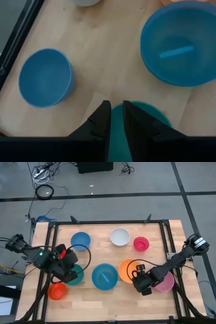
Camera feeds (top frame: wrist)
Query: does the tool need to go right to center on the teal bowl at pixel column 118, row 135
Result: Yes
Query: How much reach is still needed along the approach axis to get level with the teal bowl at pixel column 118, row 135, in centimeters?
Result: 17.3cm from the fingertips.
